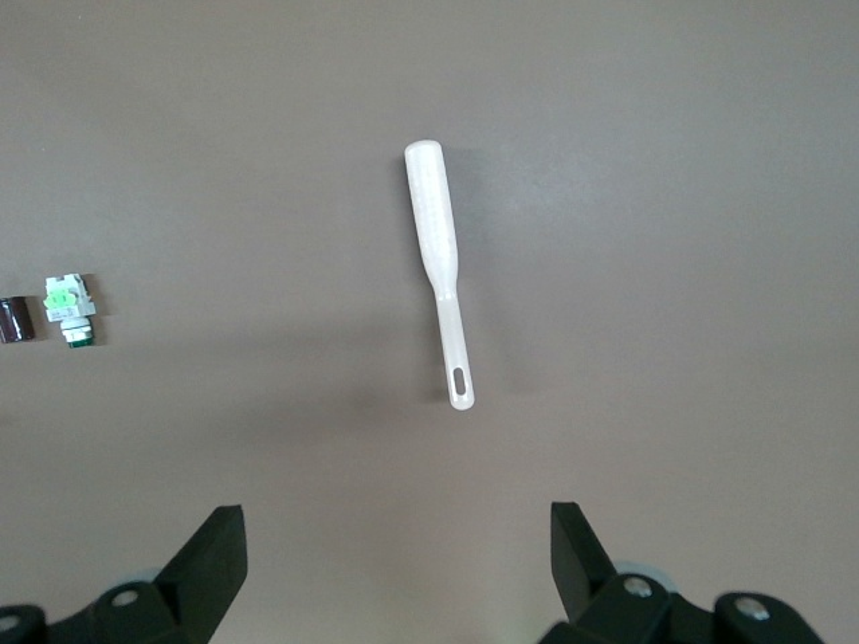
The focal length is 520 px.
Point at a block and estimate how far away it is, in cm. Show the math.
Location: (15, 321)
Endpoints: (18, 297), (18, 341)
Size in the image = 341 - 297 = 44 px
Physical size ≈ 5.2 cm
Distance = focal length * physical size / size in the image = 520 * 5.2 / 44 = 61.5 cm
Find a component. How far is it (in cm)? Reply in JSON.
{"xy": [67, 309], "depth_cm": 57.8}
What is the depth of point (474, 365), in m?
0.600
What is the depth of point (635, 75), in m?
0.542
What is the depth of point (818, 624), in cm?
63.6
